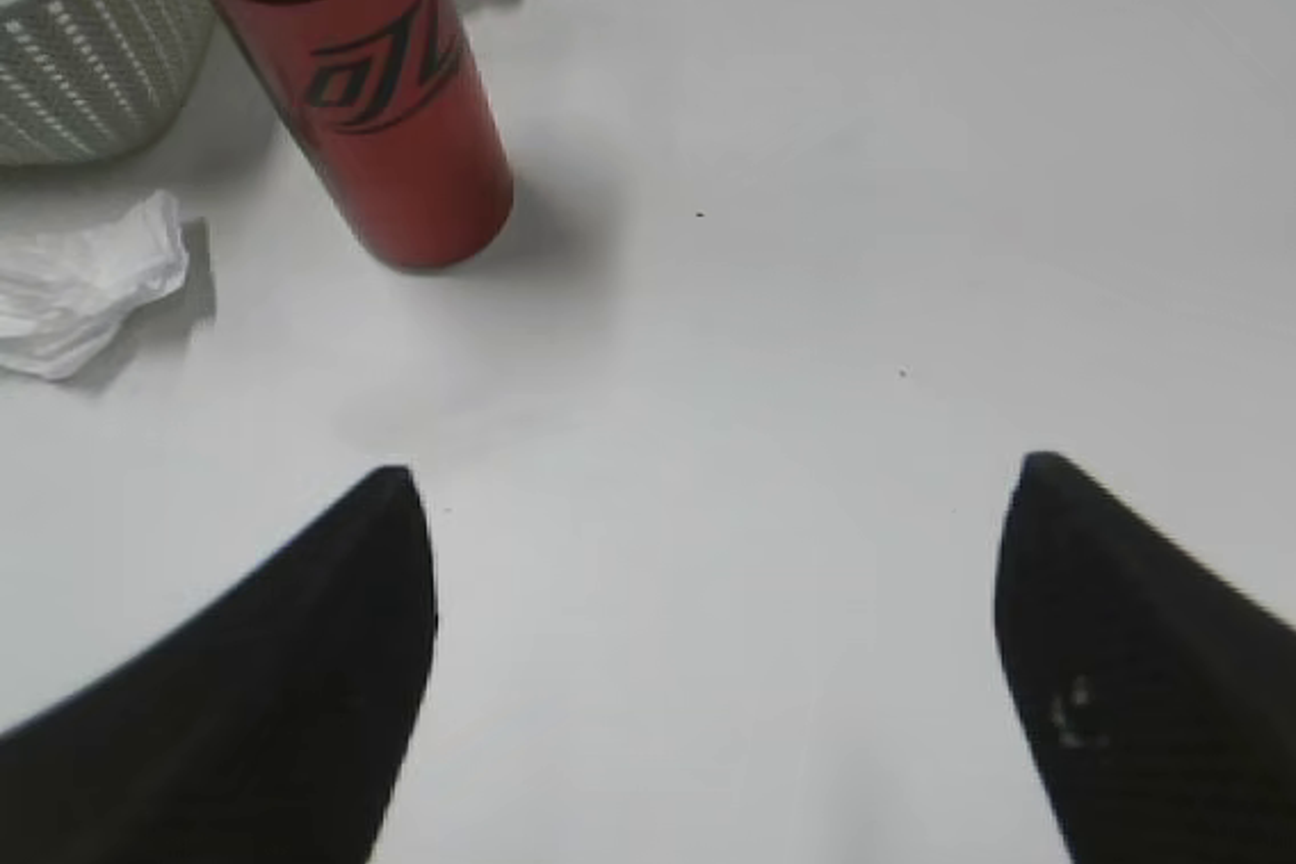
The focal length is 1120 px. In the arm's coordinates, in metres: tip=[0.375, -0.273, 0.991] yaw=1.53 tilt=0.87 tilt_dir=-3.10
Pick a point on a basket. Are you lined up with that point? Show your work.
Basket: pixel (103, 42)
Where the gripper would land if it went straight down: (790, 731)
Error right in the picture ≈ -0.192 m
Error up in the picture ≈ 0.189 m
Picture right, in the arm's axes = (cos(yaw), sin(yaw)) = (cos(1.53), sin(1.53)) = (0.041, 0.999)
Picture up, in the arm's axes = (-sin(yaw), cos(yaw)) = (-0.999, 0.041)
Move = error right × picture right + error up × picture up = -0.192 × (0.041, 0.999) + 0.189 × (-0.999, 0.041) = (-0.197, -0.184) m
New position = tip + move = (0.375, -0.273) + (-0.197, -0.184) = (0.178, -0.457) m
Distance to move = √((-0.197)² + (-0.184)²) = 0.270 m
Lined up (within 0.02 m)? 0.270 ≥ 0.02, so no
